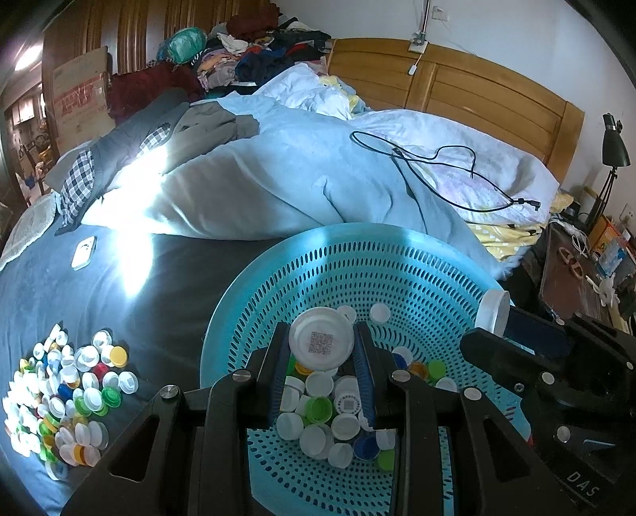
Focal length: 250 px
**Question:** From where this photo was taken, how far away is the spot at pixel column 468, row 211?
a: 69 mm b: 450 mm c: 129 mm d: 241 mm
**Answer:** b

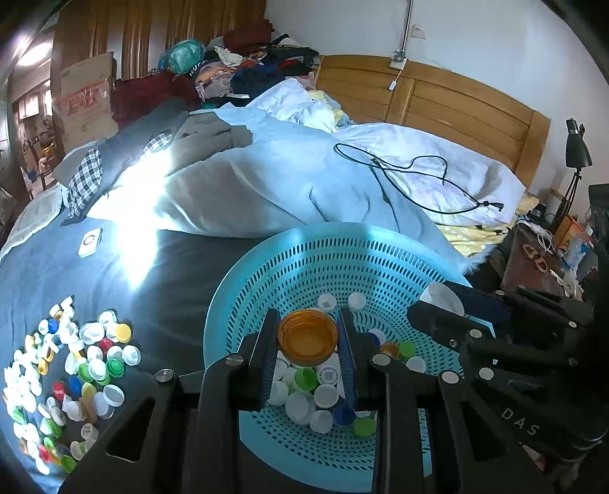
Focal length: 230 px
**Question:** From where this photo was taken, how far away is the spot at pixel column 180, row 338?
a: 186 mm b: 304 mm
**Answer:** b

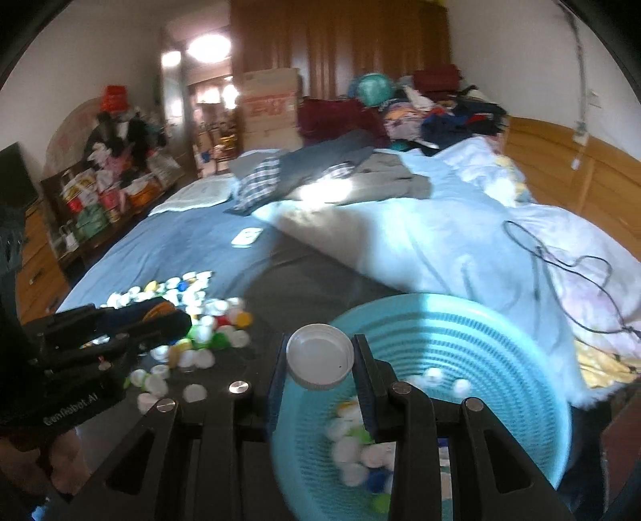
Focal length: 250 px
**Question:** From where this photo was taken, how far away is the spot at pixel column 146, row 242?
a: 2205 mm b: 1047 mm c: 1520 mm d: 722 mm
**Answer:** d

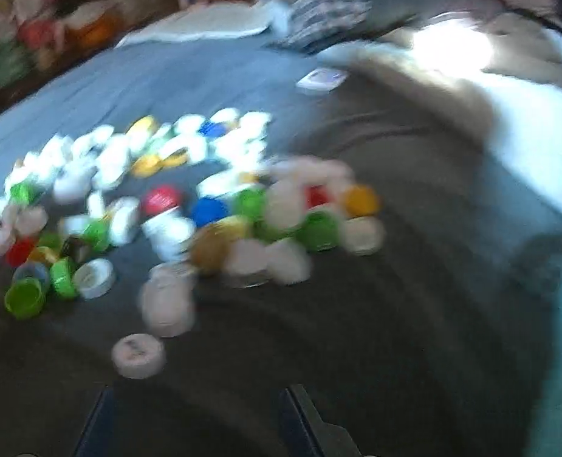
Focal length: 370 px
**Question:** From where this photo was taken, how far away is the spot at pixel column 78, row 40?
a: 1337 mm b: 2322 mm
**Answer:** a

